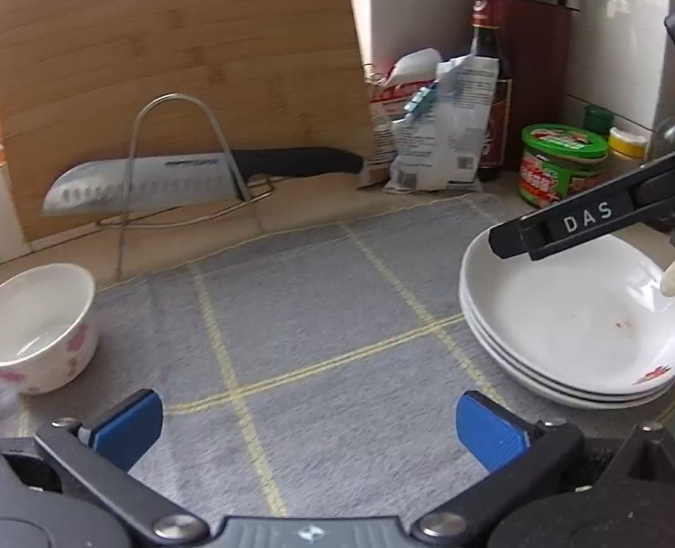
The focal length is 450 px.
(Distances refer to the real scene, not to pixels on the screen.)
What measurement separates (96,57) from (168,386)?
0.939ft

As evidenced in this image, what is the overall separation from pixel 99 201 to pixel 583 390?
0.390 m

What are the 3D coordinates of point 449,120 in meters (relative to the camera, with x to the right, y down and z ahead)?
(0.123, -0.166, 0.460)

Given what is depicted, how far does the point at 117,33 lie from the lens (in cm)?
32.3

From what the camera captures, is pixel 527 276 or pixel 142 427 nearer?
pixel 142 427

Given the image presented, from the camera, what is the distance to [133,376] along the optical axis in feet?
0.930

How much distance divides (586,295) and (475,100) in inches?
9.81

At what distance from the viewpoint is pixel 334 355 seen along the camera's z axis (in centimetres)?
30.4

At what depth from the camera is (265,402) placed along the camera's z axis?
270mm

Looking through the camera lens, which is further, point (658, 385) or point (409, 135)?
point (409, 135)

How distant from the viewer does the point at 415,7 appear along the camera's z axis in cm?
48.7

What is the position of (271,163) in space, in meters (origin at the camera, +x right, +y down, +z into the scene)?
(-0.059, -0.099, 0.395)

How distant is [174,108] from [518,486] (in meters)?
0.385

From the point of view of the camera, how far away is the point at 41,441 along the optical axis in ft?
0.254

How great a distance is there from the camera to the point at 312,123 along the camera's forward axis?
1.379 feet

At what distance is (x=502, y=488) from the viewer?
0.223 feet

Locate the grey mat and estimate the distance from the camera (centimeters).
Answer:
(315,316), 33.5 centimeters

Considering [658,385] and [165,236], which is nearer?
[658,385]
